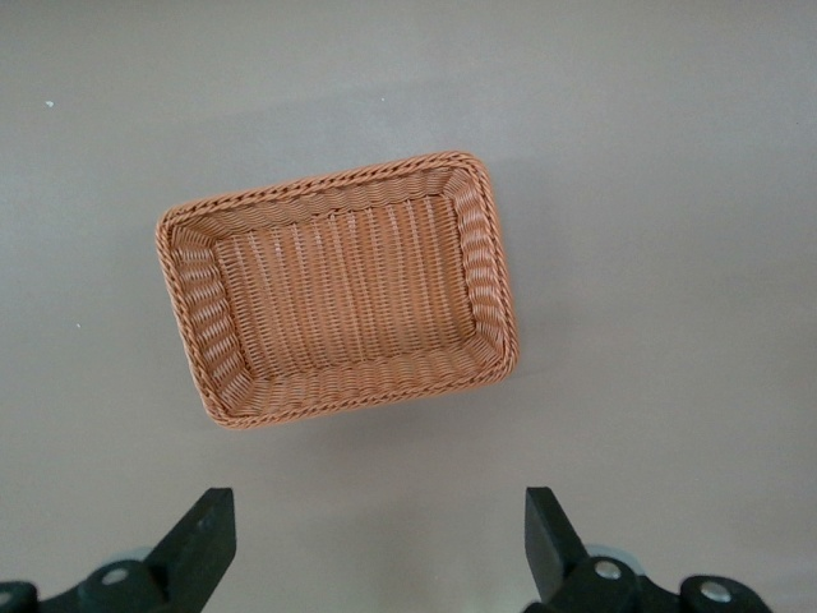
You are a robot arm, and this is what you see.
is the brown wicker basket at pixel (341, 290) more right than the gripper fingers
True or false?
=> false
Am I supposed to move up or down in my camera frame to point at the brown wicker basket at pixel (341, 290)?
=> The gripper should go up.
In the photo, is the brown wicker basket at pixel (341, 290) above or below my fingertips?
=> The brown wicker basket at pixel (341, 290) appears above the fingertips in the photo.
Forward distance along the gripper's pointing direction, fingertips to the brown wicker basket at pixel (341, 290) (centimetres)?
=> Looks like 40.3 centimeters.
